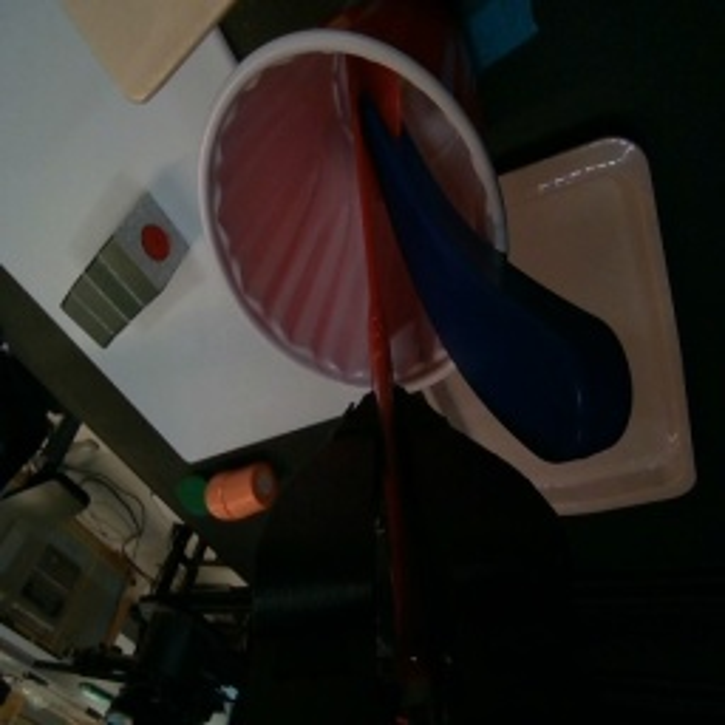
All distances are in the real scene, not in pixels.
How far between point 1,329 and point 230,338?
0.860 feet

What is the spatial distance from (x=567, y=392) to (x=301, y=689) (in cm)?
7.1

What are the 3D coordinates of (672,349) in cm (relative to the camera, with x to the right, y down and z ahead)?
(18.2, -0.6, 26.0)

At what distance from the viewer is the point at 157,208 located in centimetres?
29.6

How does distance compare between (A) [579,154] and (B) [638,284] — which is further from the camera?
(B) [638,284]

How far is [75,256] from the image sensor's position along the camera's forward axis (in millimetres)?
343

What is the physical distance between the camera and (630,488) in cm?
32.4

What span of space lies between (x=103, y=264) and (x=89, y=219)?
2.08 inches

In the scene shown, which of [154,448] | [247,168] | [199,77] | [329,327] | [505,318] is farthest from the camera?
[154,448]

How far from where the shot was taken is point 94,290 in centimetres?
30.2

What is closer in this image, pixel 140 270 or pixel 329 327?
pixel 329 327

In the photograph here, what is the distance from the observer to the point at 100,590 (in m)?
2.436

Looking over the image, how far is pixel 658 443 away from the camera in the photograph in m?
0.300

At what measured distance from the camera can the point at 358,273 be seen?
20.2cm

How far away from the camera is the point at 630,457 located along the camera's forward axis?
1.035 feet

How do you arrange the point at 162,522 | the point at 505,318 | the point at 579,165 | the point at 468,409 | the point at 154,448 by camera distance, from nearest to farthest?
the point at 505,318, the point at 579,165, the point at 468,409, the point at 154,448, the point at 162,522

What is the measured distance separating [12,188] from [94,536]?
265.1 centimetres

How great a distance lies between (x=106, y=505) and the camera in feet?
7.250

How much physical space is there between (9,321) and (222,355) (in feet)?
0.746

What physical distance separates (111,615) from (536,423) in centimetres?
295.0

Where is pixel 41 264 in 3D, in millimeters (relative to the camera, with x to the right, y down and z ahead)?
(-266, -60, 359)

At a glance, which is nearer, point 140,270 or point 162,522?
point 140,270

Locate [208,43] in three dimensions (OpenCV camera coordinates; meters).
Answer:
(-0.082, -0.125, 0.229)
